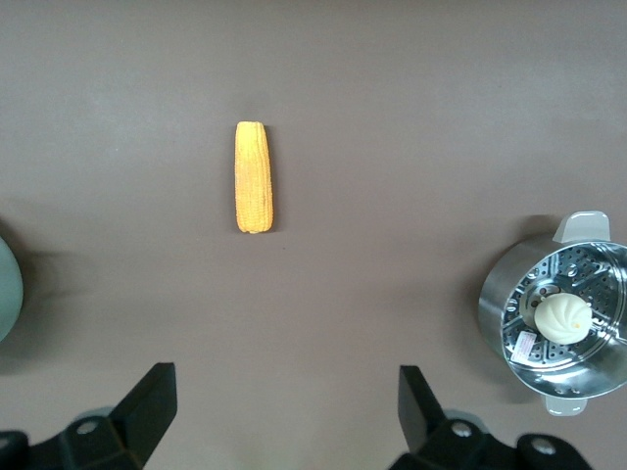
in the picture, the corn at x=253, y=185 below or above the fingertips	above
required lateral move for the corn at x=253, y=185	left
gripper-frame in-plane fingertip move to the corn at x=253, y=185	7.1 cm left, 8.8 cm up
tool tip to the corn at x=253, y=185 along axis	36.7 cm
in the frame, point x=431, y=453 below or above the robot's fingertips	below
